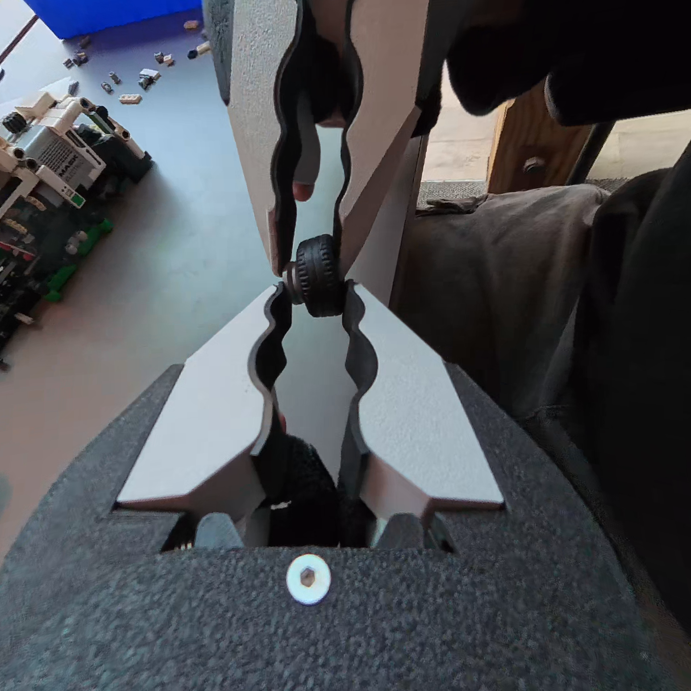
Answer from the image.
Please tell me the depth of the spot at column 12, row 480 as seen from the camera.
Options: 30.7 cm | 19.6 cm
19.6 cm
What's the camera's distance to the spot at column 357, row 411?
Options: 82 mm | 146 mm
82 mm
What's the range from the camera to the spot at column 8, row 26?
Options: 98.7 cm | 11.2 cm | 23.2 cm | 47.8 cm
47.8 cm
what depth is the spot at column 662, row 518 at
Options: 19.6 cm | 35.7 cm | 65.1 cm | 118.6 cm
19.6 cm
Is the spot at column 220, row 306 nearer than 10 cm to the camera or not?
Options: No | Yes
No
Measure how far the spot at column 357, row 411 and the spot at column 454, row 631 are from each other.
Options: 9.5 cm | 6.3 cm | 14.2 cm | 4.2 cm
4.2 cm
